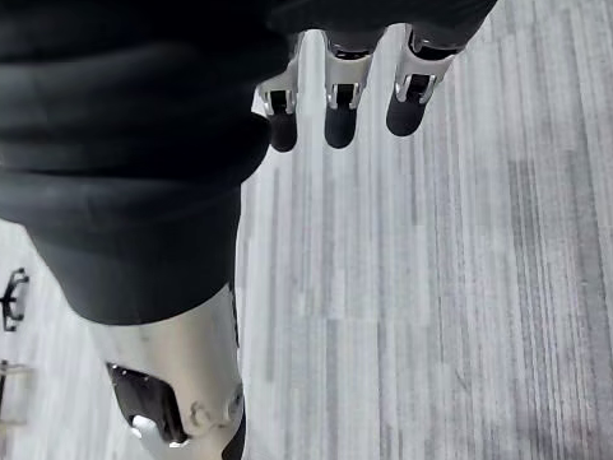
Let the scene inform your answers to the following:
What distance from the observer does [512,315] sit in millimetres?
553

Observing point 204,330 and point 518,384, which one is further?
point 518,384

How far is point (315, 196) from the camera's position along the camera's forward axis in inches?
34.00

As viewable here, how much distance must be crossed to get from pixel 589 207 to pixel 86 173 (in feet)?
1.971

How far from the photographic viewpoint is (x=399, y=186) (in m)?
0.707

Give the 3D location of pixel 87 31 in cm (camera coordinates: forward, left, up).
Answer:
(4.1, 2.5, 2.2)

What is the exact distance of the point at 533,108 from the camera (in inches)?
22.31

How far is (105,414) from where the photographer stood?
5.234ft

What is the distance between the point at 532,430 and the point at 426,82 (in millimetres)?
543

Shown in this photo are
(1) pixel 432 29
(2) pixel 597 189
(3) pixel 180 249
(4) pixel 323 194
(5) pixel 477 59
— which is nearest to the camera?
(3) pixel 180 249

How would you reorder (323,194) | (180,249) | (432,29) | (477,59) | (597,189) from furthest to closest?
1. (323,194)
2. (477,59)
3. (597,189)
4. (432,29)
5. (180,249)

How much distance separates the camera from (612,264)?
48.5 centimetres

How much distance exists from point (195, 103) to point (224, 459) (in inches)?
3.00

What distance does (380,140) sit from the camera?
0.753m

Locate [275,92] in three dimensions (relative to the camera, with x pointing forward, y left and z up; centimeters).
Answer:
(14.5, 1.2, 5.3)

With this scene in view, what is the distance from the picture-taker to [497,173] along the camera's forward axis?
591 millimetres

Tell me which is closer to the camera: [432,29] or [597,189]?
[432,29]

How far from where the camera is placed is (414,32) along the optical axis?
0.116 metres

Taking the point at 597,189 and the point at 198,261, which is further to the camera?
the point at 597,189

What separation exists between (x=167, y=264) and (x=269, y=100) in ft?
0.350

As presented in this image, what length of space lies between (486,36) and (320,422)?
74.9 cm

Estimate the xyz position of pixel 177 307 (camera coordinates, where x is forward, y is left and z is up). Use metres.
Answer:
(0.064, 0.022, -0.013)
